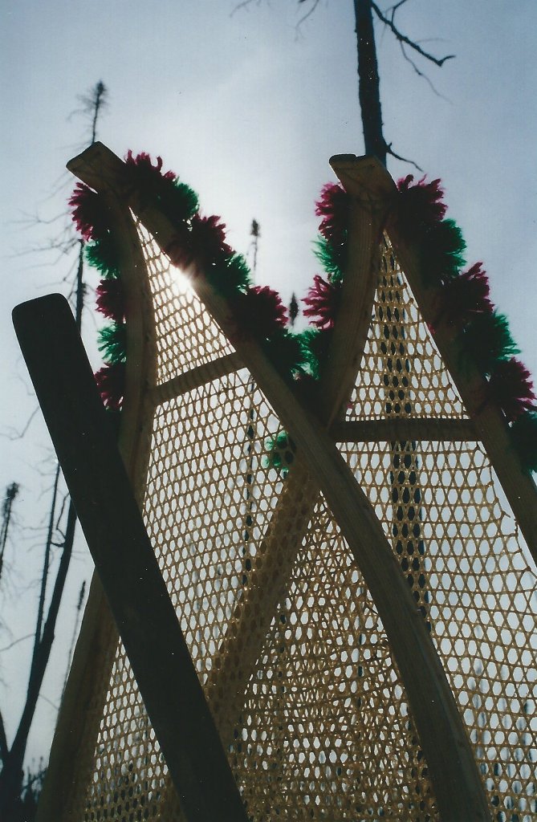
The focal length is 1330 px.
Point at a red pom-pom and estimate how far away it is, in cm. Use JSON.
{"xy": [466, 296], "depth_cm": 90.0}
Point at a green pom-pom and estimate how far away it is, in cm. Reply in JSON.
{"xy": [442, 252], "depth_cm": 90.4}
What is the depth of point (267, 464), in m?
0.93
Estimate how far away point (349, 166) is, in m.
0.88
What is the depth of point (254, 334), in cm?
90.7
